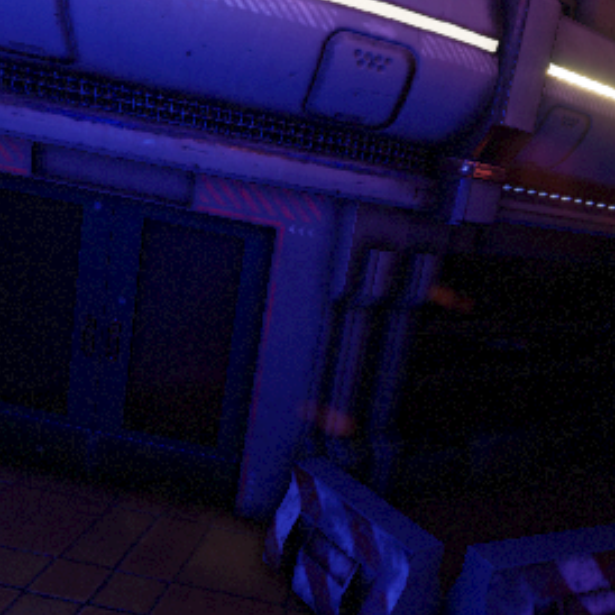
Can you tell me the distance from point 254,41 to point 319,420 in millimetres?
3171

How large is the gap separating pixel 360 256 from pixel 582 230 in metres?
2.42

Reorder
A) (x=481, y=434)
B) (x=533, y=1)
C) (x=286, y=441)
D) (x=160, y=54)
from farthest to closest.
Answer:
(x=481, y=434), (x=286, y=441), (x=533, y=1), (x=160, y=54)

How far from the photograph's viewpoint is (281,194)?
5927 millimetres

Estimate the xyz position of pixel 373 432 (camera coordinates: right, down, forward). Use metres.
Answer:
(0.64, 1.17, 6.55)

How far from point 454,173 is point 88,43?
2.57m

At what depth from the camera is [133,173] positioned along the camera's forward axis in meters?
6.22

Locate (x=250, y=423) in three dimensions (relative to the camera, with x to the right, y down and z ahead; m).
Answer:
(-0.47, 1.03, 6.36)

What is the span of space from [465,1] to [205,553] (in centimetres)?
459

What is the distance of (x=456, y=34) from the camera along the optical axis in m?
4.84

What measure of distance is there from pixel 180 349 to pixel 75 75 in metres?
2.44

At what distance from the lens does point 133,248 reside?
6362mm

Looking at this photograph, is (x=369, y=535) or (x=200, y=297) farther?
(x=200, y=297)

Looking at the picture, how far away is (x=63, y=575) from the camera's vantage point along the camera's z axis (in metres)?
5.40

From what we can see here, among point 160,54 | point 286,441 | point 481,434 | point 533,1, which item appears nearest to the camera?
point 160,54

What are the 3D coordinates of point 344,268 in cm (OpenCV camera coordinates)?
(33, -30, 579)

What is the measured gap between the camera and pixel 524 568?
15.4ft

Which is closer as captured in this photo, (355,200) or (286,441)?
(355,200)

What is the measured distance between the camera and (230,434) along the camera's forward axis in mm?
6503

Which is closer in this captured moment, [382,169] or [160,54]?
[160,54]

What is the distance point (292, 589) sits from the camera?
5.53 meters

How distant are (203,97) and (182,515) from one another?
3.58 meters

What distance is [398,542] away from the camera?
4766 mm
